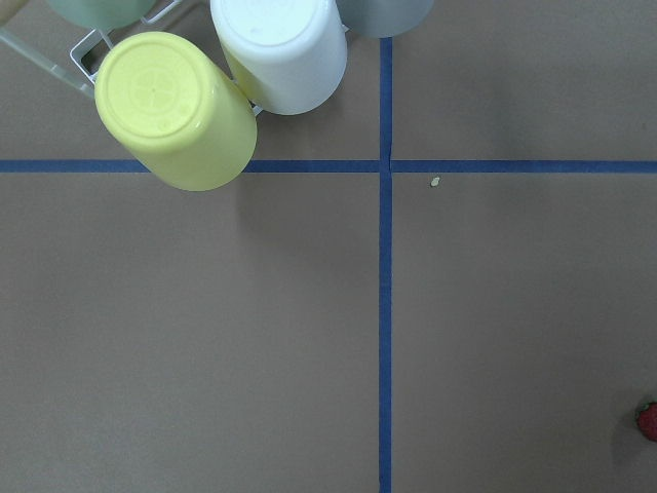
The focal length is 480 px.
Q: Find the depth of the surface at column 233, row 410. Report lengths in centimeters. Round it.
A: around 38 centimeters
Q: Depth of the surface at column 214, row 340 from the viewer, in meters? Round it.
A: around 0.38 meters
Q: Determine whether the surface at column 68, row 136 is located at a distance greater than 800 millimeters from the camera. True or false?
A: false
